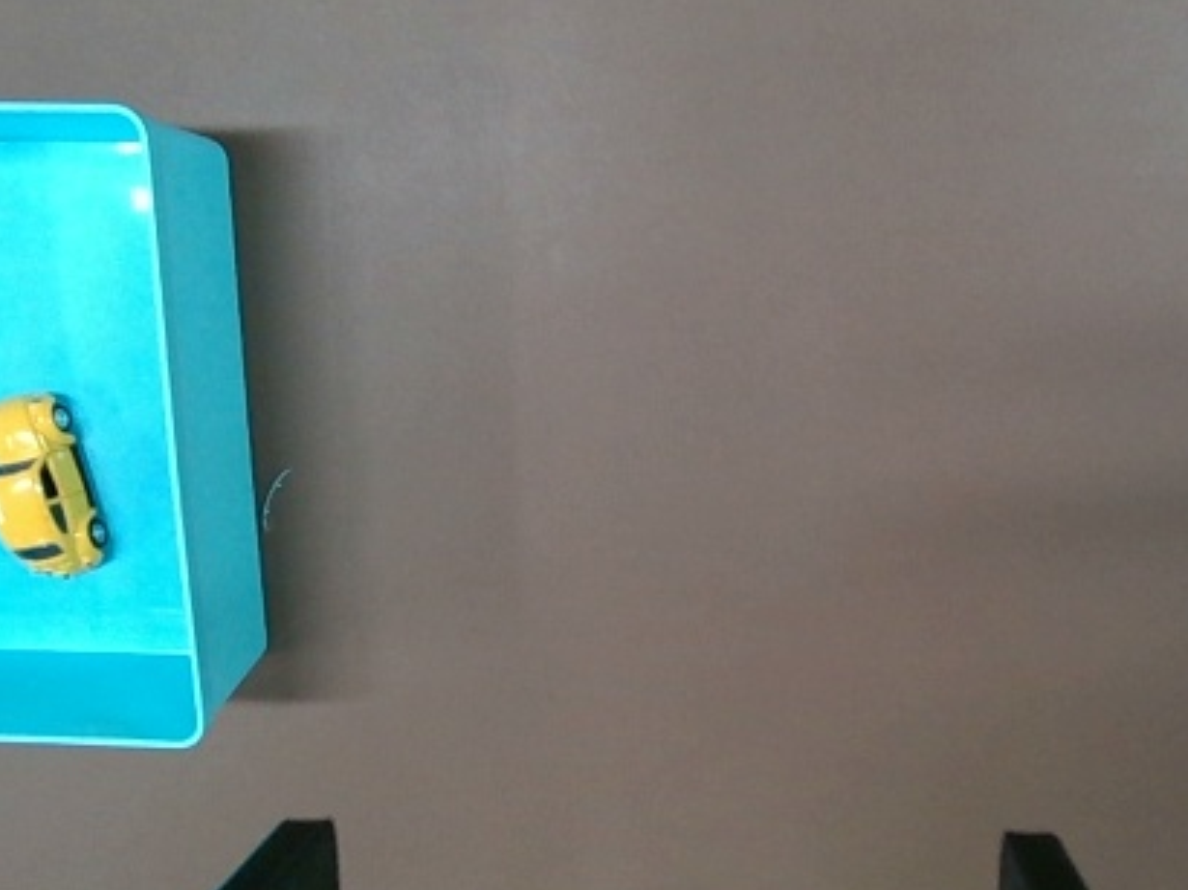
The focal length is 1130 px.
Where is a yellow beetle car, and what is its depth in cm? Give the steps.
Pixel: (33, 485)
Endpoints: (9, 397), (62, 575)
Size in the image = √((62 - 9)² + (575 - 397)²) = 186 px
True size ≈ 10.5 cm
Depth = focal length · true size / size in the image = 1130 · 10.5 / 186 = 63.8 cm
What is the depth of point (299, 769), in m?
0.697
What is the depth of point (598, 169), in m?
0.611
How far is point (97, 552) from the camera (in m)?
0.655
